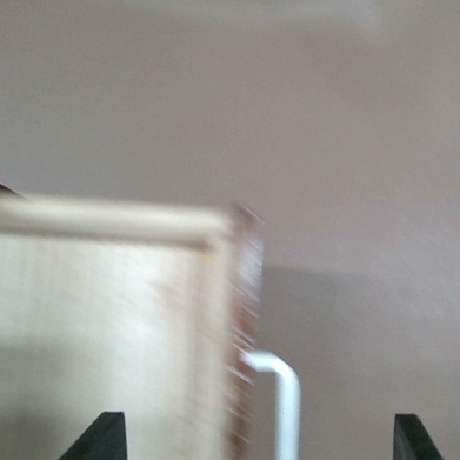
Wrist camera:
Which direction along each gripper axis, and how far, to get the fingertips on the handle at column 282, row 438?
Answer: right 0.2 inches; down 4.5 inches; forward 9.3 inches
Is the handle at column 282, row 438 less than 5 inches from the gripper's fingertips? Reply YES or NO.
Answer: NO
